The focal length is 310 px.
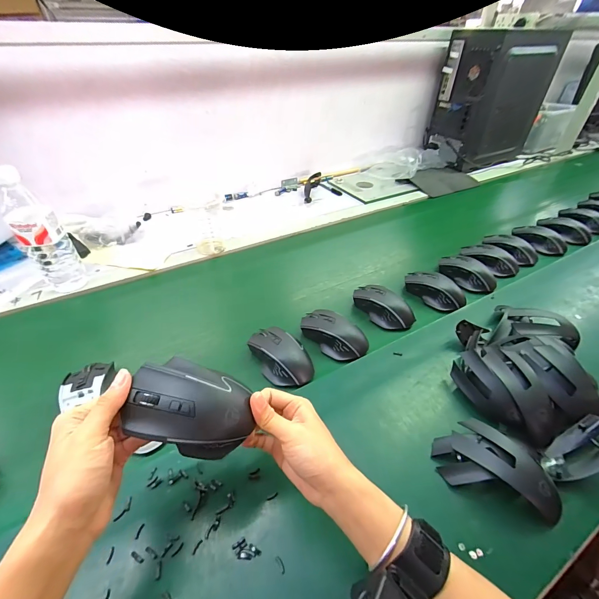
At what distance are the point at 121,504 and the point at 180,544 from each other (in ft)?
0.262

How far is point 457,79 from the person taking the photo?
1.006 meters

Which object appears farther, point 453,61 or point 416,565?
point 453,61

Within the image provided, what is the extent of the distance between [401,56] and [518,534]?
3.963ft

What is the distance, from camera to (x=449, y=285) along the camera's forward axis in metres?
0.582

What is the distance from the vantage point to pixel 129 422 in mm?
262

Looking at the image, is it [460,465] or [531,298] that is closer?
[460,465]

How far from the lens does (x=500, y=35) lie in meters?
0.873

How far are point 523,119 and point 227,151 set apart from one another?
104.4 cm

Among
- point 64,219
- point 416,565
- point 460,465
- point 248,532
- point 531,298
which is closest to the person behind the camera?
point 416,565

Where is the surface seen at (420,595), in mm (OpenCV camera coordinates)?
(92, 225, 236)

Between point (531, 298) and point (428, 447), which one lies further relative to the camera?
point (531, 298)

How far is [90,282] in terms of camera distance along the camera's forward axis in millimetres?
634

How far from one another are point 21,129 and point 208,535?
0.825 meters

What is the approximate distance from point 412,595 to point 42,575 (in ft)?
0.851

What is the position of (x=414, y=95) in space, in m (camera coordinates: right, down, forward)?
(0.404, -0.719, 1.095)

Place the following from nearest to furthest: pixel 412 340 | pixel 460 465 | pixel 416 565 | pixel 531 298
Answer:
pixel 416 565
pixel 460 465
pixel 412 340
pixel 531 298

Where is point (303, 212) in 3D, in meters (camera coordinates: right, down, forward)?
(0.011, -0.248, 0.891)

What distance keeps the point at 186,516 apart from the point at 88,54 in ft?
2.699

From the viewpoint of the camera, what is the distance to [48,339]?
640mm

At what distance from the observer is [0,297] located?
1.970 ft

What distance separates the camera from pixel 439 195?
98.8 centimetres

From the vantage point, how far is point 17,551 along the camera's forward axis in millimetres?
203
